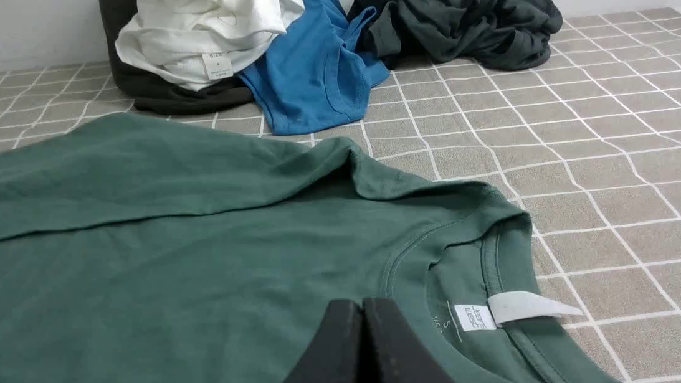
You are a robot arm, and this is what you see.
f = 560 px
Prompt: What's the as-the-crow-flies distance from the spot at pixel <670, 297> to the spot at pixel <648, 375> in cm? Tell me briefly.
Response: Best guess: 6.1 centimetres.

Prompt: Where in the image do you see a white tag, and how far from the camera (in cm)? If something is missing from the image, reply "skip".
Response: <531, 307>, 30.9 centimetres

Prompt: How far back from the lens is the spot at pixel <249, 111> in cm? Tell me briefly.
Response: Roughly 57.5 centimetres.

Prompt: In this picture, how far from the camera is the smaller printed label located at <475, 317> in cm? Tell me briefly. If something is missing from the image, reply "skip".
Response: The camera is 31.3 centimetres from the smaller printed label located at <475, 317>.

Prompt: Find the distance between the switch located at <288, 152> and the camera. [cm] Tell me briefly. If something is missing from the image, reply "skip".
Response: skip

